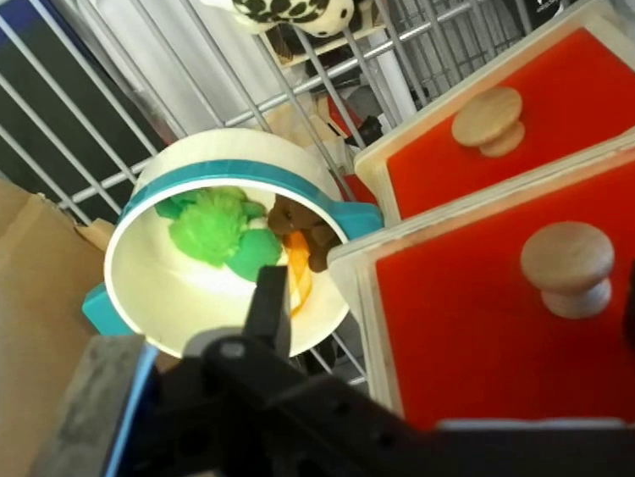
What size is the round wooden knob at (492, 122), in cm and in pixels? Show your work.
Physical size: about 3.1 cm
Edge pixels: (451, 127), (518, 119)
Size in the image = sqrt((518 - 451)^2 + (127 - 119)^2) = 67 px
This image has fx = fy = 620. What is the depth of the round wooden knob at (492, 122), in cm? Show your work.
Distance = focal length * physical size / size in the image = 620 * 3.1 / 67 = 28.7 cm
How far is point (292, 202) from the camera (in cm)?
32.5
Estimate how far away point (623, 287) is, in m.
0.175
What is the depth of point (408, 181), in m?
0.295
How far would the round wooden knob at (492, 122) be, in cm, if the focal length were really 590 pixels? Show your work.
Distance = focal length * physical size / size in the image = 590 * 3.1 / 67 = 27.3 cm
